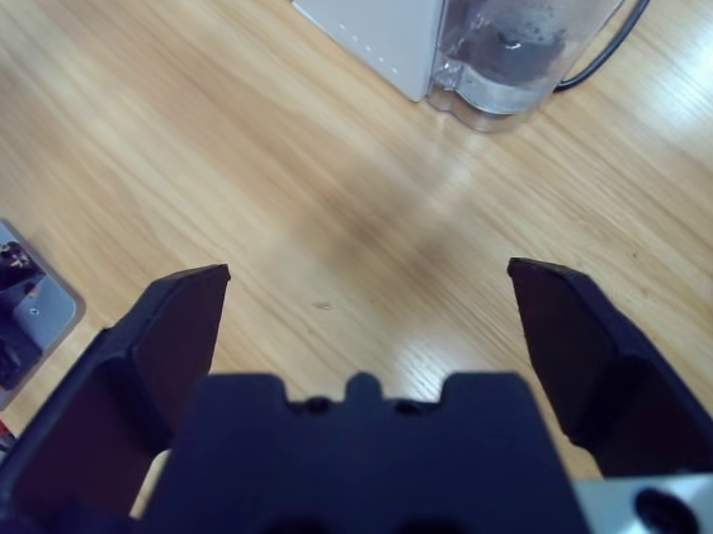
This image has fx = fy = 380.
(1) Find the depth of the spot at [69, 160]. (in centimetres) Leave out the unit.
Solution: 29.5
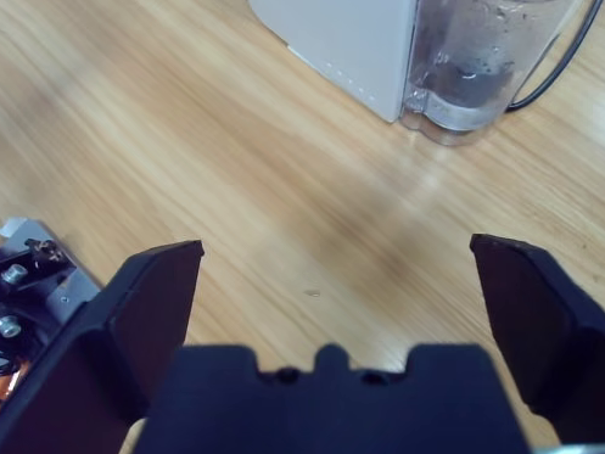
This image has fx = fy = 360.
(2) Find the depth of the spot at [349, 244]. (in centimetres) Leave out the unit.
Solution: 29.6
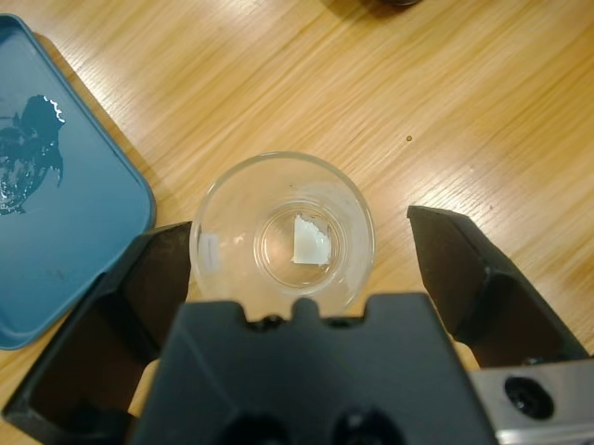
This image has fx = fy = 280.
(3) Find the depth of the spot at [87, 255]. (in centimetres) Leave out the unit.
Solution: 20.2
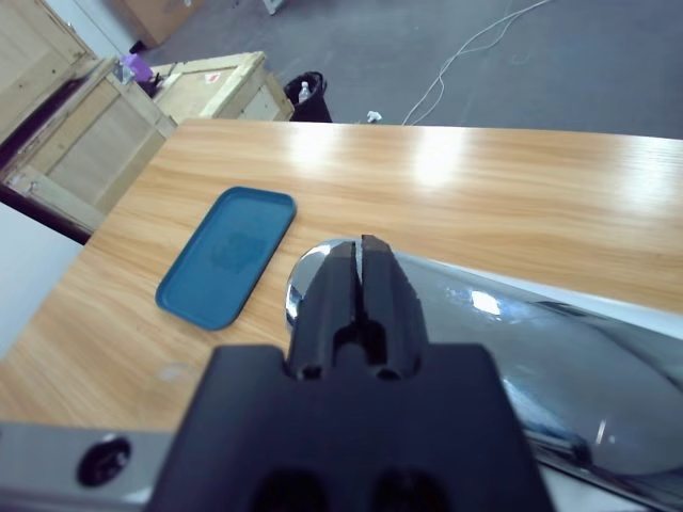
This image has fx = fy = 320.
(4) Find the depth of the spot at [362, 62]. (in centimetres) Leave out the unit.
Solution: 193.4
